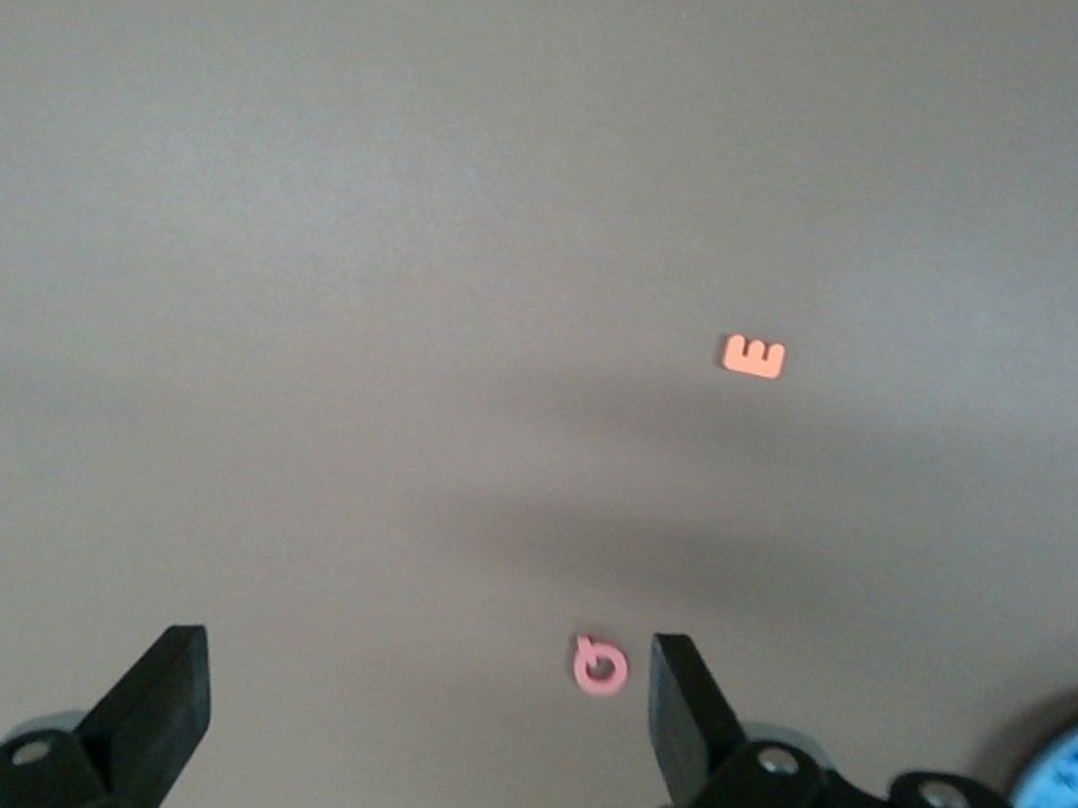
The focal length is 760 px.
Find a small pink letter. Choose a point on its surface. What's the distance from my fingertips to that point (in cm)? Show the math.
Where the fingertips would meet: pixel (430, 669), depth ≈ 16.4 cm
Small pink letter: pixel (591, 653), depth ≈ 46.5 cm
Ahead = object depth − fingertip depth = 46.5 − 16.4 = 30.1 cm
Right of the fingertips ≈ 8.0 cm
Down from the fingertips ≈ 10.4 cm
Total distance = √(ahead² + right² + down²) = √(30.1² + 8.0² + 10.4²) = 32.8 cm
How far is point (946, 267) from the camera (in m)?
0.434
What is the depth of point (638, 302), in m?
0.446
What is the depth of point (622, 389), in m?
0.452
